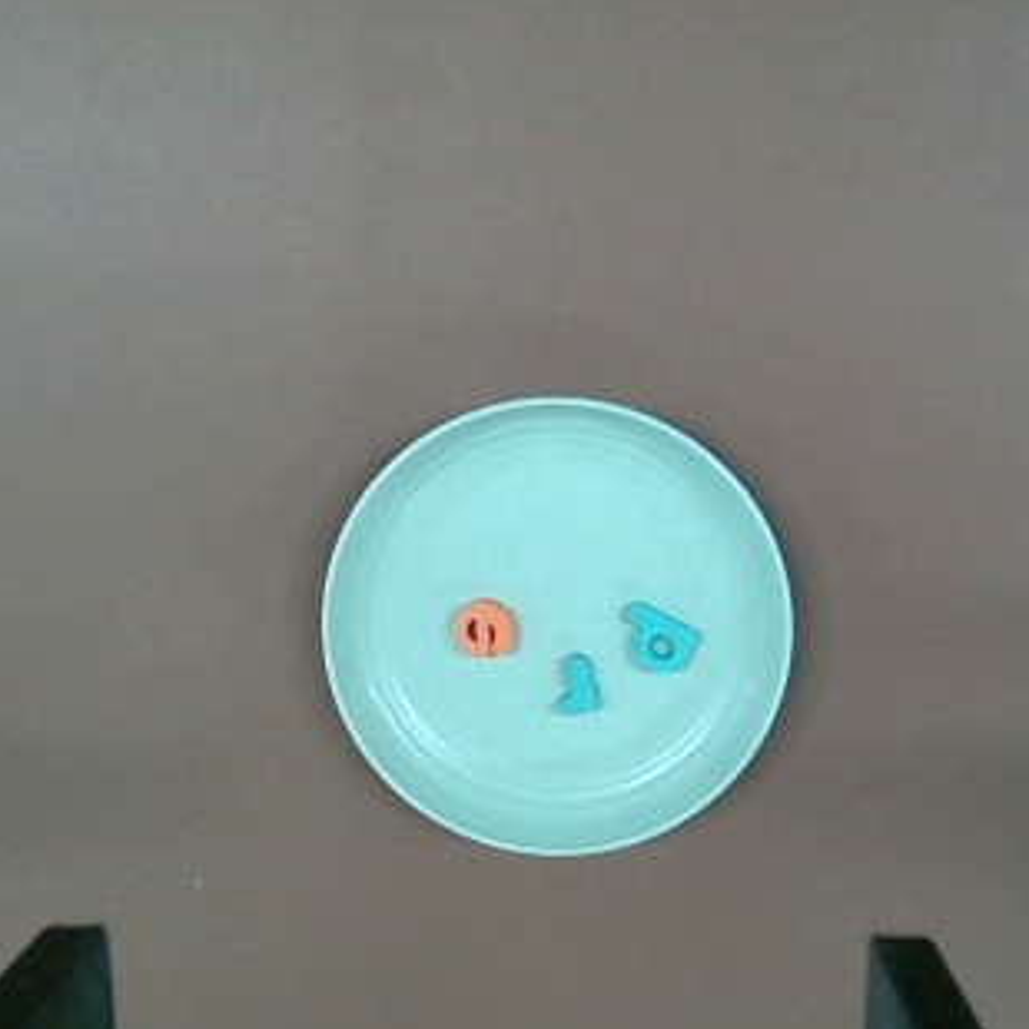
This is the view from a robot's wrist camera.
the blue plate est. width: 7.8 inches
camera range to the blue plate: 22.1 inches
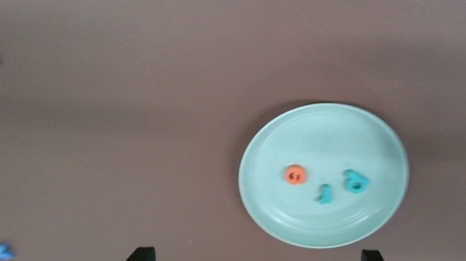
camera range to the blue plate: 16.8 inches
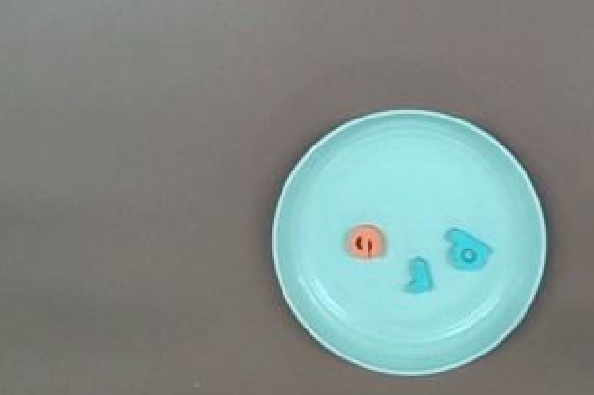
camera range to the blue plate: 22.3 inches
